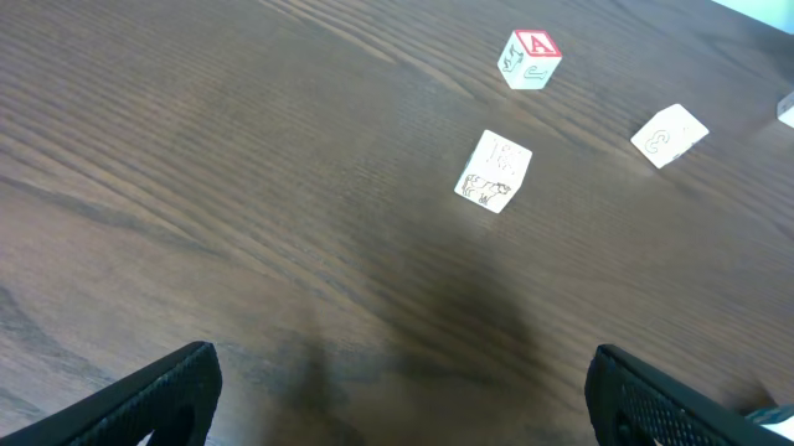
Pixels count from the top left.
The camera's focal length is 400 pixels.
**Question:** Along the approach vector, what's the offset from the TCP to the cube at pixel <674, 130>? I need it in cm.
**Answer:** around 20.9 cm

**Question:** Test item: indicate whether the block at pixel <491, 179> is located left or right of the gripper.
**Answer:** right

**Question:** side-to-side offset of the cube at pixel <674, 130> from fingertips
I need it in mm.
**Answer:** right: 192 mm

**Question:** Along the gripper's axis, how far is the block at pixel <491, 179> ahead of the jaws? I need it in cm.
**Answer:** around 13.7 cm

